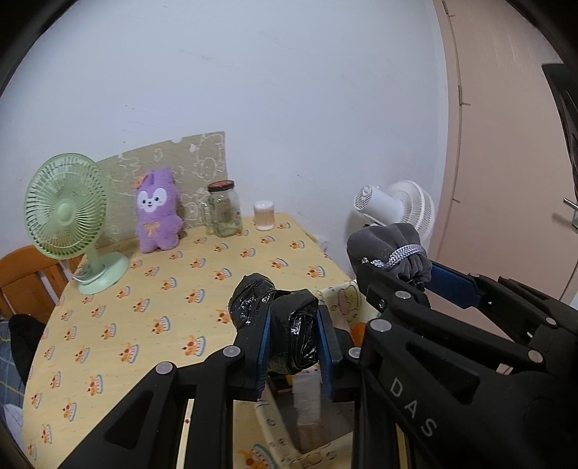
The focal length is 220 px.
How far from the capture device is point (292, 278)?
423 millimetres

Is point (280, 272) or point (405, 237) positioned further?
point (280, 272)

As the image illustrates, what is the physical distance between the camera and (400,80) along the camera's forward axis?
2.076 ft

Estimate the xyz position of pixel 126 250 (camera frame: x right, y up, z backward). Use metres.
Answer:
(-0.493, 0.007, -0.531)

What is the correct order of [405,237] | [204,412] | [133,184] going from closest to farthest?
[204,412] → [405,237] → [133,184]

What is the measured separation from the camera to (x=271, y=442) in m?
0.11

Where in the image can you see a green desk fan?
[68,217]

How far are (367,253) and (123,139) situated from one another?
0.69 meters

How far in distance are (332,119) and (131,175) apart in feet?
2.18

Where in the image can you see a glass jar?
[224, 209]

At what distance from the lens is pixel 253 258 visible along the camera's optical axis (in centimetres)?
48.6

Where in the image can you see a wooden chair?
(25, 278)

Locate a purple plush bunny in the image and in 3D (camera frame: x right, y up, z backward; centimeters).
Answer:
(158, 213), at (-34.4, 10.1, -49.4)

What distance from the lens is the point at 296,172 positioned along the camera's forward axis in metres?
0.70

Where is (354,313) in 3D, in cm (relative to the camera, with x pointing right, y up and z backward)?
(8.0, -7.7, -26.7)

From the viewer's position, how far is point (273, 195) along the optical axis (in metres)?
0.71

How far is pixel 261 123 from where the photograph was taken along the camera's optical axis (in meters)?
0.58

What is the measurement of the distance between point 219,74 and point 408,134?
78.8cm

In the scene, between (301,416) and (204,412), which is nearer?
(204,412)

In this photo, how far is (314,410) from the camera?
0.17m

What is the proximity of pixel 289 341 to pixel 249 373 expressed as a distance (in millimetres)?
29

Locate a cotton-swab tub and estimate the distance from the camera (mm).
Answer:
(264, 215), 595 mm
